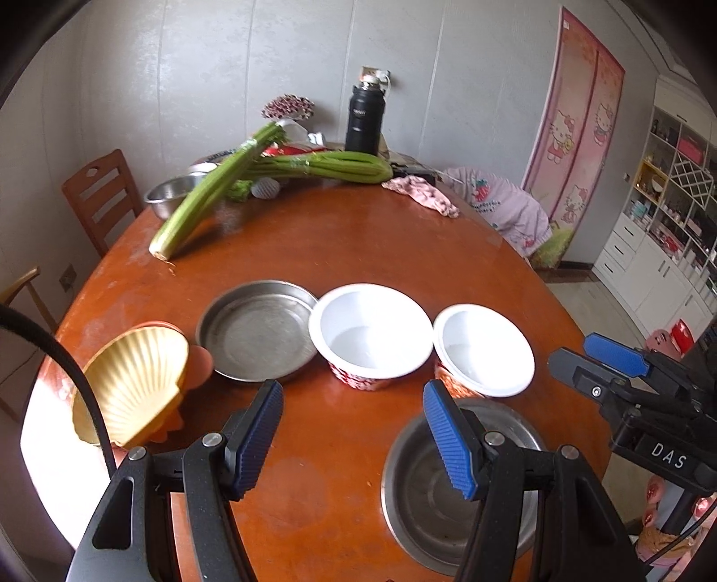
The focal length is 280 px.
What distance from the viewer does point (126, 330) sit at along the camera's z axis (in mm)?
261

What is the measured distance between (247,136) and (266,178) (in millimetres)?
666

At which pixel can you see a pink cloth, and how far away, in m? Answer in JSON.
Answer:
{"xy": [424, 195], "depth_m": 0.588}

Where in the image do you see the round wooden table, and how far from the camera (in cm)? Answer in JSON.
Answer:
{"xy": [358, 241], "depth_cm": 43.9}

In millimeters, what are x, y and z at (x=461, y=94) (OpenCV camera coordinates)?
(499, -1033, 923)

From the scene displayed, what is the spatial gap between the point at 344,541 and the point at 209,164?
781 mm

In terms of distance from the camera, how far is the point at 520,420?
191 mm

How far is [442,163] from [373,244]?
42.24 inches

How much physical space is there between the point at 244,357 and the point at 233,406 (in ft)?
0.181

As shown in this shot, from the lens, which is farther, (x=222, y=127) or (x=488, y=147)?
(x=488, y=147)

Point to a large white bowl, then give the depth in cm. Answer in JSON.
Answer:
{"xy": [370, 333], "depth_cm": 29.4}

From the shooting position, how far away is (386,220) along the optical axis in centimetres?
51.0

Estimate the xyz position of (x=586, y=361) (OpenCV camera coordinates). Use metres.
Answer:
(0.122, 0.026, 0.106)

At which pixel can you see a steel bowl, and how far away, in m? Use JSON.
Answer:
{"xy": [447, 496], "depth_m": 0.181}

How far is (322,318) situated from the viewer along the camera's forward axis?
0.803ft

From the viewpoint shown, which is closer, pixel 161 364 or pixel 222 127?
pixel 161 364

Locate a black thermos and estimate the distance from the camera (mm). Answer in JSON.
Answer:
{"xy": [363, 119], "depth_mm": 607}

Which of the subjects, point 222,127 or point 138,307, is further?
point 222,127

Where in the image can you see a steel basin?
(172, 193)

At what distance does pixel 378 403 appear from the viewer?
24.4 centimetres

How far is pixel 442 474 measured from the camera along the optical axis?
0.194 m

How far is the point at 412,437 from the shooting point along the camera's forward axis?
0.183 metres

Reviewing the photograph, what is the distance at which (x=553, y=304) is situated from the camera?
0.390m
